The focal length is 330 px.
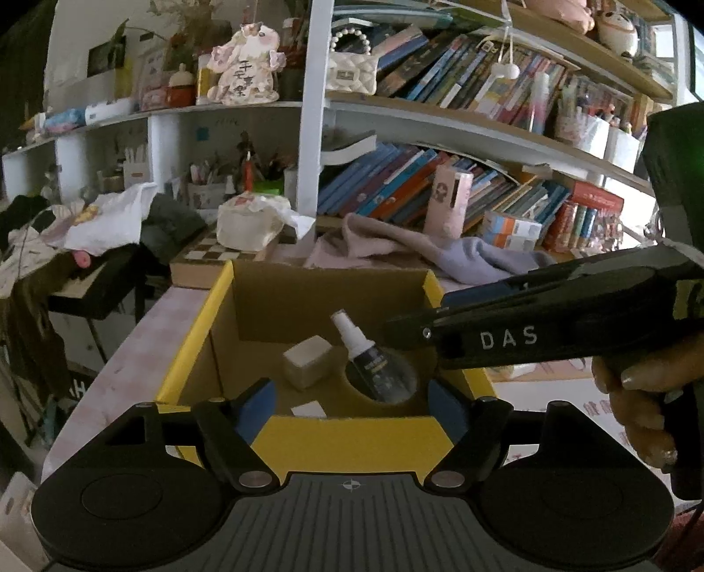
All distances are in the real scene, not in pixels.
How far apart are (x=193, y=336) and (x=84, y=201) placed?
0.70m

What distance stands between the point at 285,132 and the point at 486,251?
2.012ft

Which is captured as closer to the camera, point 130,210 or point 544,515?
point 544,515

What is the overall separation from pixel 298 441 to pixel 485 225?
0.68 meters

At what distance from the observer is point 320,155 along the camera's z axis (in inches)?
25.47

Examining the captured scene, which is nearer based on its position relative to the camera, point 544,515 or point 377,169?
point 544,515

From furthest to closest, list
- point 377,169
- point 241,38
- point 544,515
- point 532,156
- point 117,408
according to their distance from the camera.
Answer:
1. point 532,156
2. point 377,169
3. point 241,38
4. point 117,408
5. point 544,515

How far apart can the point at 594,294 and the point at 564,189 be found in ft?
2.78

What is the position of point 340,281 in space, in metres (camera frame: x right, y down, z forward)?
(-0.015, -0.026, 0.383)

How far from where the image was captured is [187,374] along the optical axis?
0.23 meters

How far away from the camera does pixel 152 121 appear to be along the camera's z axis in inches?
23.85

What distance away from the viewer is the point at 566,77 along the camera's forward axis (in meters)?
0.54

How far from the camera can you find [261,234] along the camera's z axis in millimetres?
524

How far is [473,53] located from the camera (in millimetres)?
547

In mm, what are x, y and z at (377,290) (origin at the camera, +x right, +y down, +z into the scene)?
(29, -16, 392)

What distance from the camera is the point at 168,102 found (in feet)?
1.90

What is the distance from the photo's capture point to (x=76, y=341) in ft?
3.15

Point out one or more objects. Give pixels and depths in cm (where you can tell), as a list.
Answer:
- dark spray bottle (374, 363): 33.2 cm
- cardboard box (194, 348): 24.6 cm
- tissue pack (251, 225): 51.5 cm
- chessboard case (220, 258)
- white block (308, 361): 34.9 cm
